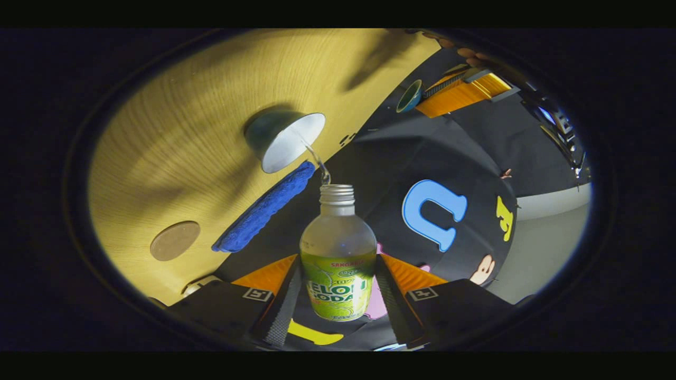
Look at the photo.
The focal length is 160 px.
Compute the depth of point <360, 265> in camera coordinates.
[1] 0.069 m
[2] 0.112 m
[2]
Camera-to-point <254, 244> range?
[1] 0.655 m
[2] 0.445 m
[2]
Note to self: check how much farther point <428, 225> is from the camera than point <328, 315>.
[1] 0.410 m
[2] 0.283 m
[1]
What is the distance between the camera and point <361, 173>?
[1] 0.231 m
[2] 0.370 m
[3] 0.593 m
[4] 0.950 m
[3]
